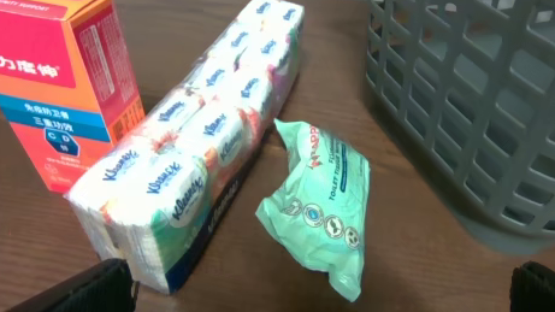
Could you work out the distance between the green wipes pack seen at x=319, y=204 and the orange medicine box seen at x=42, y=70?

16.7 centimetres.

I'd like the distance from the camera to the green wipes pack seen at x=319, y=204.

23.3 centimetres.

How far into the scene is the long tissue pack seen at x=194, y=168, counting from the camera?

23.1 centimetres.

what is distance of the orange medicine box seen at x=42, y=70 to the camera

21.9 centimetres.

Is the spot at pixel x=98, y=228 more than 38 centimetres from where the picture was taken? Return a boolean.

False

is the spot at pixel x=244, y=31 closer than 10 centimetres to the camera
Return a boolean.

False

